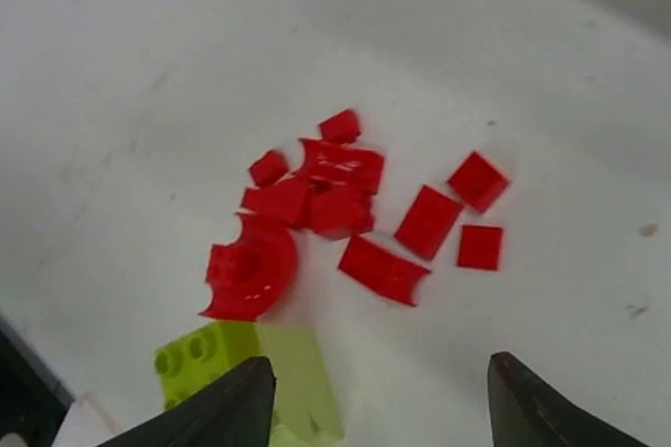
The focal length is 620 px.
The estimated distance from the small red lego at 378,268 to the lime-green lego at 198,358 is 7 centimetres.
